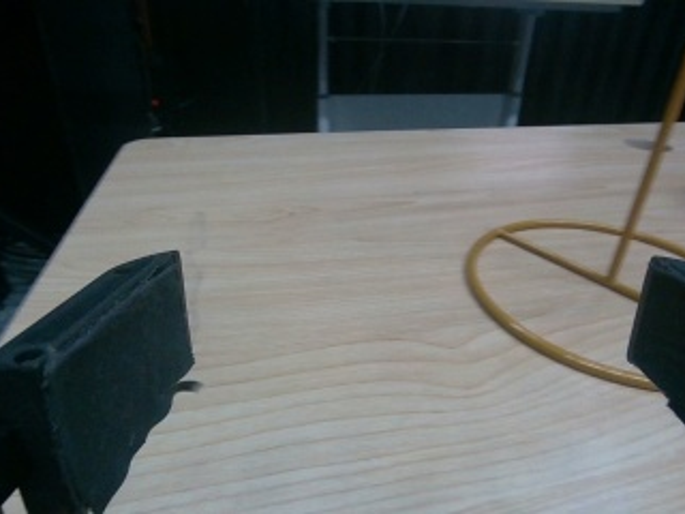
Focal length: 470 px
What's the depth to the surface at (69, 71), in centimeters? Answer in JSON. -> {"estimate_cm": 110.5}
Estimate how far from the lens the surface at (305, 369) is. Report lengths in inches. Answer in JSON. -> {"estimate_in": 7.9}
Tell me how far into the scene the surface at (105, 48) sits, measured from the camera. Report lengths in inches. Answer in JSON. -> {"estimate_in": 45.2}
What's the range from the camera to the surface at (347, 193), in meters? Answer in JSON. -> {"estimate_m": 0.369}
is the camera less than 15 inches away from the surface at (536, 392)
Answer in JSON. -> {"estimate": true}
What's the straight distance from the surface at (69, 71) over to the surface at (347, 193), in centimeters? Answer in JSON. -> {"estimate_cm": 104.5}
